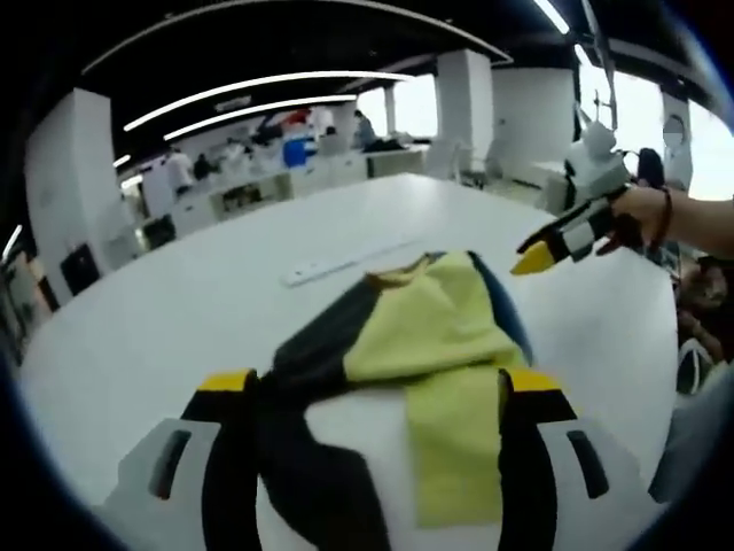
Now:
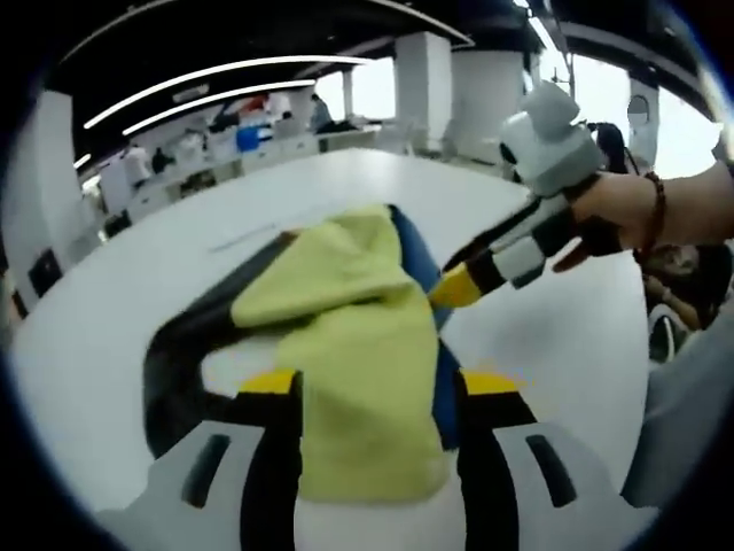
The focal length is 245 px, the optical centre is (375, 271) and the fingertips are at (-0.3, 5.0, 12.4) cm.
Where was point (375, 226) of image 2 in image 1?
[469, 281]
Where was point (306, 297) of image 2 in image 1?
[425, 358]
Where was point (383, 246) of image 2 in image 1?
[477, 302]
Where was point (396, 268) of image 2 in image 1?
[496, 328]
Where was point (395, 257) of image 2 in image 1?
[488, 314]
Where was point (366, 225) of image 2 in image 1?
[461, 280]
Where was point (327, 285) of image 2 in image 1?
[443, 345]
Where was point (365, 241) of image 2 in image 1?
[460, 296]
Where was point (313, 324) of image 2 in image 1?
[432, 383]
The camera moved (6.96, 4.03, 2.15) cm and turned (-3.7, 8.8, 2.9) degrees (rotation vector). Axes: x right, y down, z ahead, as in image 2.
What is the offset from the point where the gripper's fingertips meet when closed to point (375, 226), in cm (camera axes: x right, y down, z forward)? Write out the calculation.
Same point in image 1: (469, 281)
Lens distortion: too large to triangulate
Estimated depth ≈ 29.1 cm
Right of the camera = (x - centre x) * depth / focal length = (375 - 375) * 29.1 / 245 = 0.0 cm
Down from the camera = (y - centre y) * depth / focal length = (226 - 271) * 29.1 / 245 = -5.3 cm
Offset = (right, down, depth) - fingertips = (0.0, -5.3, 29.1) - (-0.3, 5.0, 12.4) = (0.3, -10.3, 16.7) cm
Between the fingers? no
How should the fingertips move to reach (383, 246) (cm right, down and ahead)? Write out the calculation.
Same point in image 1: (477, 302)
Lens distortion: too large to triangulate
Estimated depth ≈ 27.6 cm
Right of the camera = (x - centre x) * depth / focal length = (383 - 375) * 27.6 / 245 = 0.9 cm
Down from the camera = (y - centre y) * depth / focal length = (246 - 271) * 27.6 / 245 = -2.8 cm
Offset = (right, down, depth) - fingertips = (0.9, -2.8, 27.6) - (-0.3, 5.0, 12.4) = (1.2, -7.8, 15.2) cm
Between the fingers? no
